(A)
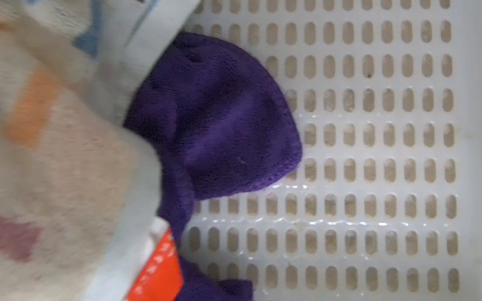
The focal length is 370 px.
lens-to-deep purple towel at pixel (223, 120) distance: 18 cm
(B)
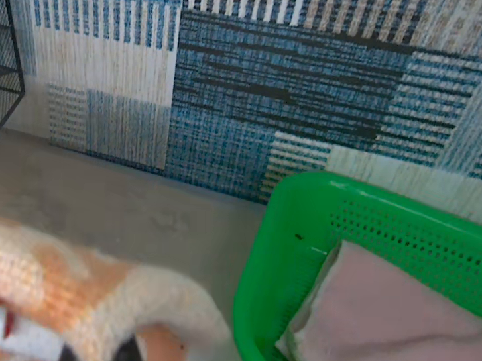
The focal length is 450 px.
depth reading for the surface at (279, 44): 55 cm
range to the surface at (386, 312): 59 cm
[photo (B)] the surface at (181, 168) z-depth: 70 cm
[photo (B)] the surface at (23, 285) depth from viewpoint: 8 cm
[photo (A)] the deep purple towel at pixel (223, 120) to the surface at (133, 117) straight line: 4 cm
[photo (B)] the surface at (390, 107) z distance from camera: 59 cm
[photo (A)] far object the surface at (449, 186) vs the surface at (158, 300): The surface at (449, 186)
